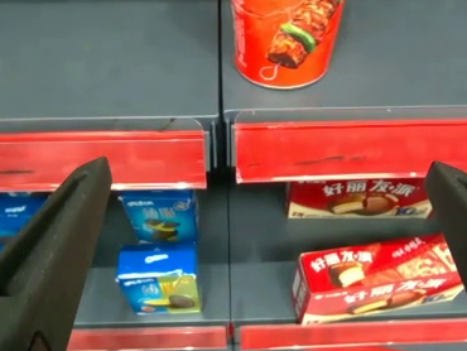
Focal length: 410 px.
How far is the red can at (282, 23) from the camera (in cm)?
26.7
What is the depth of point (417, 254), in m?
0.55
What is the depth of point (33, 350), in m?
0.07
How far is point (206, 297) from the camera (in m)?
0.62
